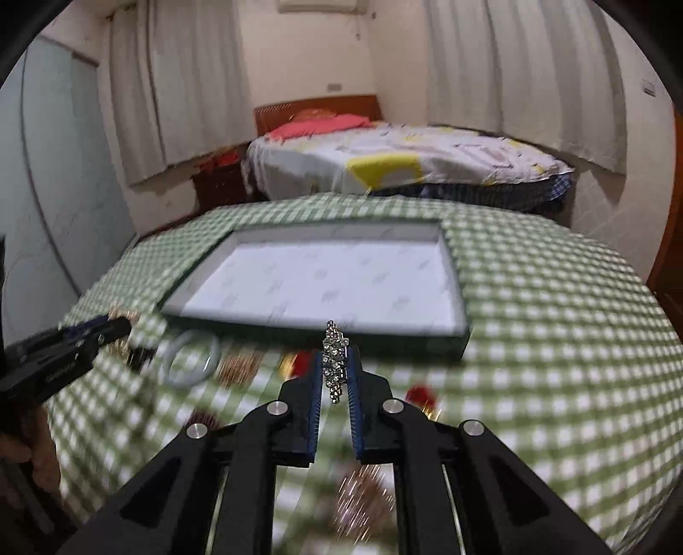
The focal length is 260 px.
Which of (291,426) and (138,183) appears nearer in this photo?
(291,426)

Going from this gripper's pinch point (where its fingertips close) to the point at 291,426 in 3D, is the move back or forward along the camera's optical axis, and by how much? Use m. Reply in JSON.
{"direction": "back", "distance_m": 0.056}

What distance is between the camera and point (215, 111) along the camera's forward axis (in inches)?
70.40

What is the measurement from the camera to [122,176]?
1713mm

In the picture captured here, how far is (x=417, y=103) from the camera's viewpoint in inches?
73.43

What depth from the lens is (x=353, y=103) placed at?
89.49 inches

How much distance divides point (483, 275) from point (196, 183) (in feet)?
7.377

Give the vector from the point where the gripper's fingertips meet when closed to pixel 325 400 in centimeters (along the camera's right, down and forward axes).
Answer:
(-0.7, 4.7, 6.1)

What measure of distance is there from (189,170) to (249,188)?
0.650 meters

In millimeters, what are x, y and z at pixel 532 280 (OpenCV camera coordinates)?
(254, -16, 261)

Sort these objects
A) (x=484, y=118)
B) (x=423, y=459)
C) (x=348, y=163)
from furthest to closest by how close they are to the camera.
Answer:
(x=484, y=118) > (x=348, y=163) > (x=423, y=459)

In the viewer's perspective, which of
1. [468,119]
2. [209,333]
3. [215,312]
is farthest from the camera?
[468,119]

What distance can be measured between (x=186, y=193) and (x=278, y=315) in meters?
2.532

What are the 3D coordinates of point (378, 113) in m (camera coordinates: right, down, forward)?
(0.512, -2.010, 2.406)

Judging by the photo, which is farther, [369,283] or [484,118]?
[484,118]

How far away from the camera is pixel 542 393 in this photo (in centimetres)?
15.1

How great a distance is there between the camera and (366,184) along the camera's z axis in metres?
0.606

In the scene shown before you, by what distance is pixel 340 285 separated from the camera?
0.301m

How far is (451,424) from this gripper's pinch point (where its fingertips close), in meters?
0.105

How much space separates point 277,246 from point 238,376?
0.240 metres

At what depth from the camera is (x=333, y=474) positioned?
0.464 feet

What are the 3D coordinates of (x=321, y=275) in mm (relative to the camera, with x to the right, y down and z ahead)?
(-14, -21, 322)

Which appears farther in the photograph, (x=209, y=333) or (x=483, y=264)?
(x=483, y=264)

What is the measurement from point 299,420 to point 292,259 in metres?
0.305

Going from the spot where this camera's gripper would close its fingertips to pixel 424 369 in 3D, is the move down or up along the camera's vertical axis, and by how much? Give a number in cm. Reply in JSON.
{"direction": "down", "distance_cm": 2.6}

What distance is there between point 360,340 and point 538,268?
28.1 cm

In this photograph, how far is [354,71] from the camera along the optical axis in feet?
6.888
